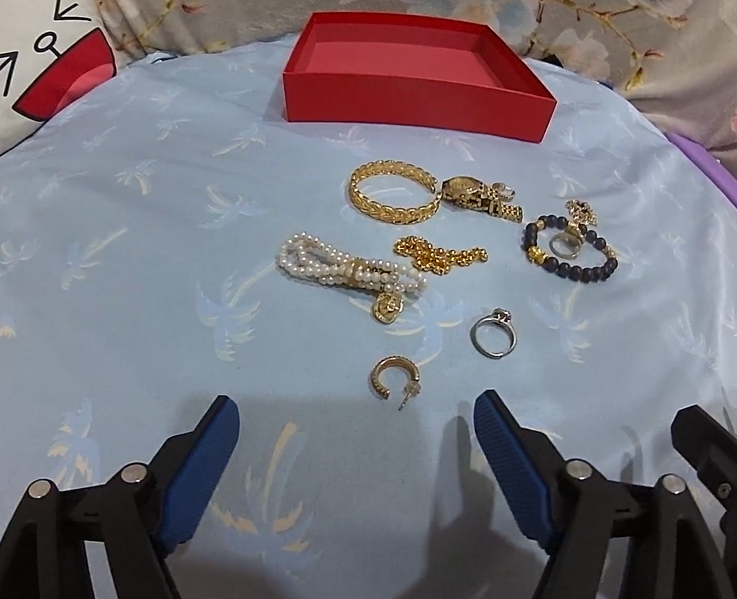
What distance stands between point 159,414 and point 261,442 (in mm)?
43

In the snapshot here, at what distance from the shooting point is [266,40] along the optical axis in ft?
1.55

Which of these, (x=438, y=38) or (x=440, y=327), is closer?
(x=440, y=327)

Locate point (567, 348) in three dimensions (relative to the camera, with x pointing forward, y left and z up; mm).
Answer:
(154, -94, -23)

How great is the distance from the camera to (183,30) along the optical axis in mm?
426

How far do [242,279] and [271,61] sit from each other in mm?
378

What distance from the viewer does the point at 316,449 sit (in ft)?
0.39

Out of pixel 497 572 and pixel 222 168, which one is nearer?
pixel 497 572

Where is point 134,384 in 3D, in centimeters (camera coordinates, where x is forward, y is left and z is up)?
(12.5, 9.5, -3.5)

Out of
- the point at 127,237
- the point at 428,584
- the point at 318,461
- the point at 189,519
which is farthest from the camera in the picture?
the point at 127,237

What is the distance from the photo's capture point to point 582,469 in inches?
2.74

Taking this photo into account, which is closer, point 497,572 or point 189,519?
point 189,519

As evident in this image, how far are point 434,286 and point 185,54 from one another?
1.999 feet

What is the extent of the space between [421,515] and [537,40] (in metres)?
0.68

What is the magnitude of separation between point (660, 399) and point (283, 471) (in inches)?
7.00

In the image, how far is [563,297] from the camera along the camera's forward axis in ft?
0.57

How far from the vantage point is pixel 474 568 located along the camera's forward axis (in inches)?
3.68

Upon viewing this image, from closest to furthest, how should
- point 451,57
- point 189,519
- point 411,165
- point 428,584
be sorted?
point 189,519
point 428,584
point 411,165
point 451,57

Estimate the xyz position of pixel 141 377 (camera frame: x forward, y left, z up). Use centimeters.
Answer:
(12.7, 9.3, -3.2)

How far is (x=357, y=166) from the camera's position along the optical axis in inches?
9.50

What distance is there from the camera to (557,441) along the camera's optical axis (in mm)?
124

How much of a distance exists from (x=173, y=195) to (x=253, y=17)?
443 millimetres

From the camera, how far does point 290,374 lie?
0.14 m
